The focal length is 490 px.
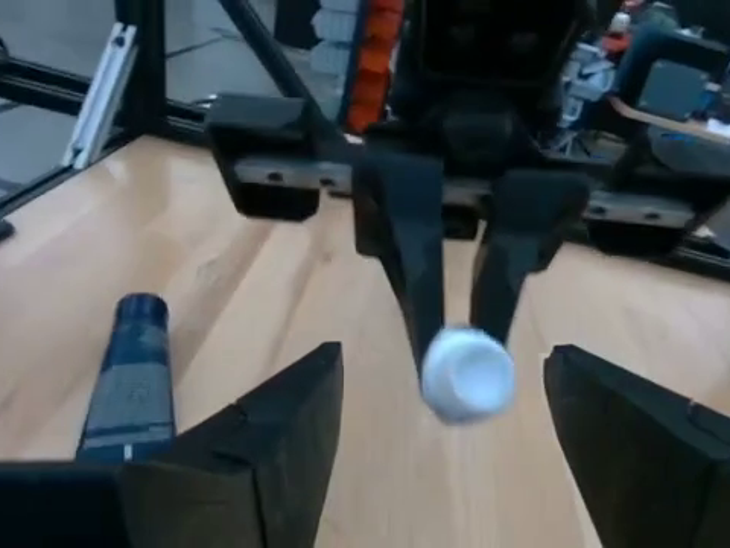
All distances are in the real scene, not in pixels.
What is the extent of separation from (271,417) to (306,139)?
13.0 centimetres

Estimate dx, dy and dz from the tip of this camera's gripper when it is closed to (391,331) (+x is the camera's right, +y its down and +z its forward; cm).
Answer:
(0.2, 2.2, 25.3)

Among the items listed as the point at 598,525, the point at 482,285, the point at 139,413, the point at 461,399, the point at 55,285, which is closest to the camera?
the point at 598,525

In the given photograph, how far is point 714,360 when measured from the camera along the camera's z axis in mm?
410

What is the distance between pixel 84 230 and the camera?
38.6cm

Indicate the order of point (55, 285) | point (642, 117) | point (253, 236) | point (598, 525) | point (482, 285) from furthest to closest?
point (642, 117) > point (253, 236) > point (55, 285) > point (482, 285) > point (598, 525)

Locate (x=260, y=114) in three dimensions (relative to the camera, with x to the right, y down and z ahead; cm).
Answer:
(-3.5, -5.4, 17.1)

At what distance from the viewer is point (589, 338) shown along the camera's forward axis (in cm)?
40.0

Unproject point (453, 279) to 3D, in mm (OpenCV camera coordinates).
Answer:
(78, 5, 431)

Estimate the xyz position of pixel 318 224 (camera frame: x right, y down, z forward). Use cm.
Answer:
(-4.2, -4.6, 46.7)

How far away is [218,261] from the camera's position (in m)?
0.388

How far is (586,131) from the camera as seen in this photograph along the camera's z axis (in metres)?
1.980

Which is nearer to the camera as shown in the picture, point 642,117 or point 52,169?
point 52,169

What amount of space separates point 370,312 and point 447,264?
0.362 feet

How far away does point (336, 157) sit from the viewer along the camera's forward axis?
184mm

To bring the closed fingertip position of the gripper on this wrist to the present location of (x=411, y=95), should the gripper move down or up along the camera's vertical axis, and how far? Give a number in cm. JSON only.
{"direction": "up", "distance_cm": 8.3}

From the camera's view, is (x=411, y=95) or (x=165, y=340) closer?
(x=411, y=95)

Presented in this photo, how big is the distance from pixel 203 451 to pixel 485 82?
0.155m

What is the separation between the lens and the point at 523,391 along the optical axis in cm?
33.3

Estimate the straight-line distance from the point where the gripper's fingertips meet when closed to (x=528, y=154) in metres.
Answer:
0.096

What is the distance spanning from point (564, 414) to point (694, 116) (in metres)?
2.212

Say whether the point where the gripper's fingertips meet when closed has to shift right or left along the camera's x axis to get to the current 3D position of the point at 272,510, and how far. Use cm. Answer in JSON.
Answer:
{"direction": "left", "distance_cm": 3.0}

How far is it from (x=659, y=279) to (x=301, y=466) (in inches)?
21.64

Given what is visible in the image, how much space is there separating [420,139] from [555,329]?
282mm

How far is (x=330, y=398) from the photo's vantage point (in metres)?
0.092

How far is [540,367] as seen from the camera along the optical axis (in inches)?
14.11

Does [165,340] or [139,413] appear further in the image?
[165,340]
